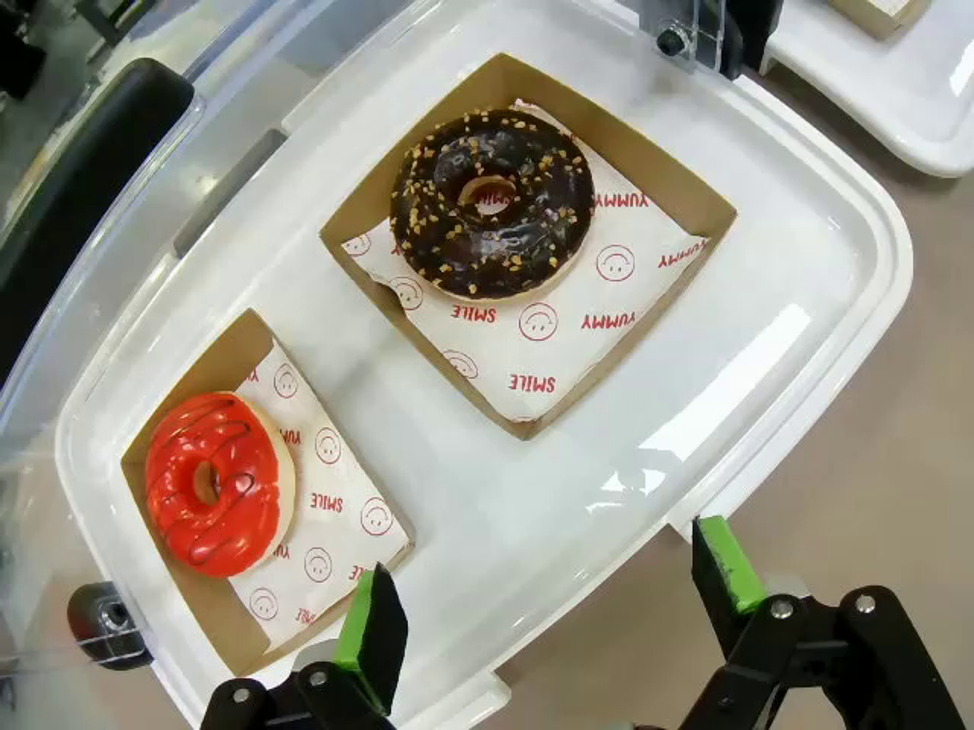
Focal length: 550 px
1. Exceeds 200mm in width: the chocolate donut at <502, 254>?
no
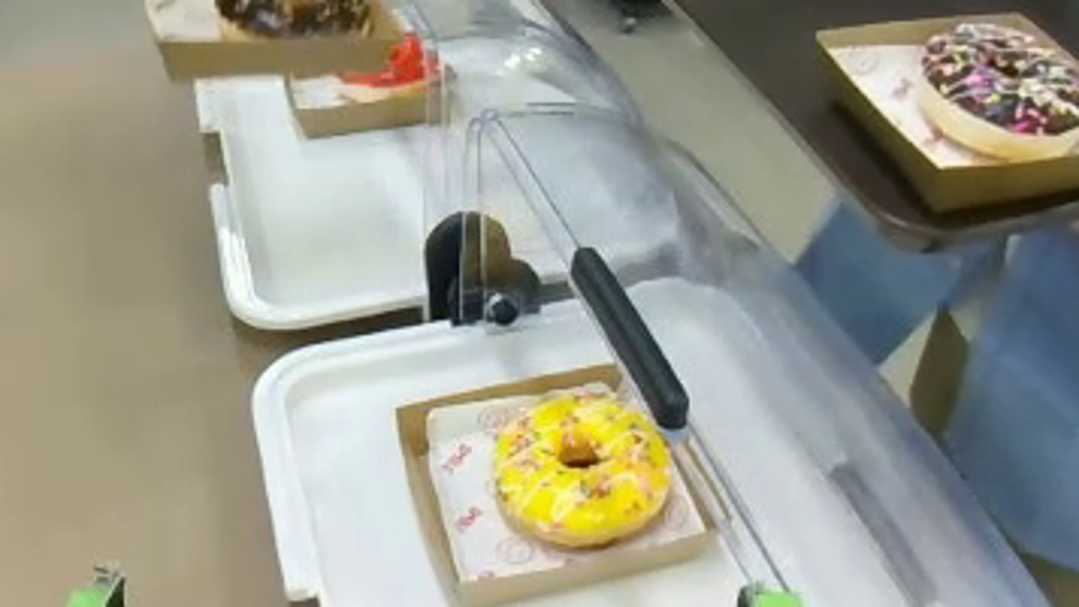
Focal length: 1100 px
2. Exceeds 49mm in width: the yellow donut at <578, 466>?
yes
